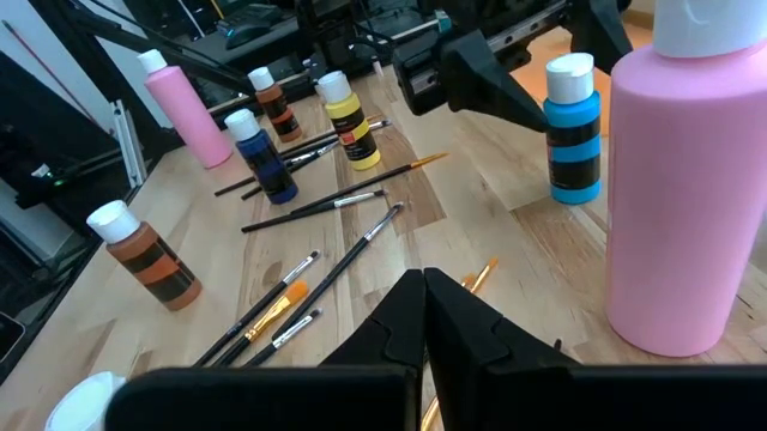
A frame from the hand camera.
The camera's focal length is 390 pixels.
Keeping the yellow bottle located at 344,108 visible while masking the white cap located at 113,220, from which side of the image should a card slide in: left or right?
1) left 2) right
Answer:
1)
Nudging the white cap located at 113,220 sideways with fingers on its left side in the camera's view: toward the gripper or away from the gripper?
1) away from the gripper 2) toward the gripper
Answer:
2)
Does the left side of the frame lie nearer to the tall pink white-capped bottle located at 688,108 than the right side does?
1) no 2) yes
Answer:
1)
